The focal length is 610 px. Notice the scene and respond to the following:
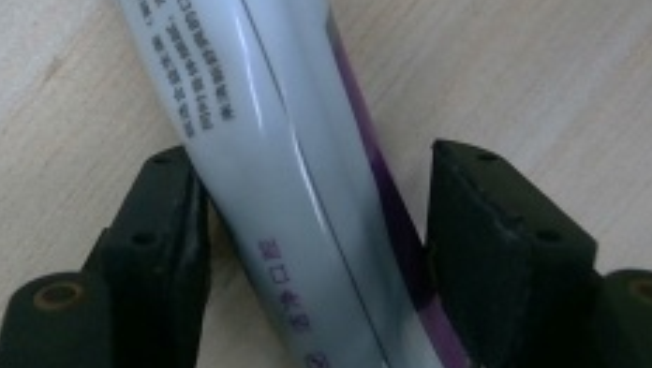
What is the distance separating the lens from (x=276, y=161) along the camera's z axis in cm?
8.2

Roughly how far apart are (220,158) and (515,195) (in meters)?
0.04

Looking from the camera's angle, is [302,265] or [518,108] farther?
[518,108]

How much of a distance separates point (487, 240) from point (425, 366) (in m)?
0.02

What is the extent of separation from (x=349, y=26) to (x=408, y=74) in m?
0.01

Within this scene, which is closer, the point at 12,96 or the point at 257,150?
the point at 257,150

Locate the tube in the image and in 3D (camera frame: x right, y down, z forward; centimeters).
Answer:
(265, 133), at (-0.8, -0.7, 8.1)

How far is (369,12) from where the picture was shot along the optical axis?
0.12 m

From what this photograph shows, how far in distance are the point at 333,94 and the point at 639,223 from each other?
0.268 feet

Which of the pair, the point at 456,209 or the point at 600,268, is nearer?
the point at 456,209

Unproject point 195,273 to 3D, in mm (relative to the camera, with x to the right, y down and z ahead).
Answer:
(-17, 12, 79)

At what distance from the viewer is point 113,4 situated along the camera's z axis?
0.10 metres

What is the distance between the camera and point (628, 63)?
0.418 ft

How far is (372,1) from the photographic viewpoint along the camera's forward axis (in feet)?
0.38

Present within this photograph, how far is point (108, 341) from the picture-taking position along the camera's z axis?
5.7 centimetres

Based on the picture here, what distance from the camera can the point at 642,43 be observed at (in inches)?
5.02

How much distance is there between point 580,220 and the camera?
12.9cm

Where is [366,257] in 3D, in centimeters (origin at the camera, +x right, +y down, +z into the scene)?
(0.5, 1.0, 8.7)
